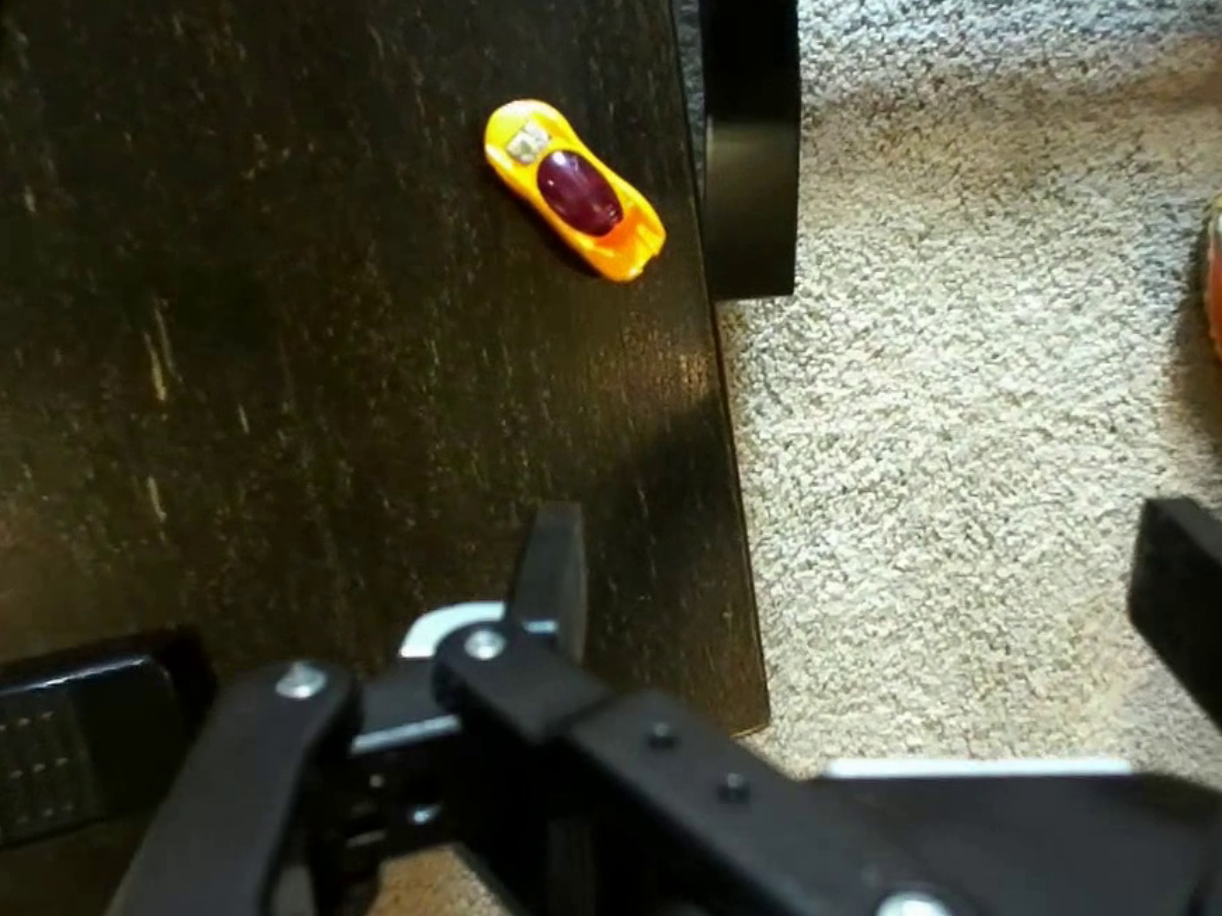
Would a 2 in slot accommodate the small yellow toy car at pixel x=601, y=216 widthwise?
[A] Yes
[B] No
A
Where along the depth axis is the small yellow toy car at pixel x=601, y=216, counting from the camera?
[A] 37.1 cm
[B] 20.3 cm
A
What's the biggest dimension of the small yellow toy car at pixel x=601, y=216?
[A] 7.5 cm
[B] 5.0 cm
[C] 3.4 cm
A
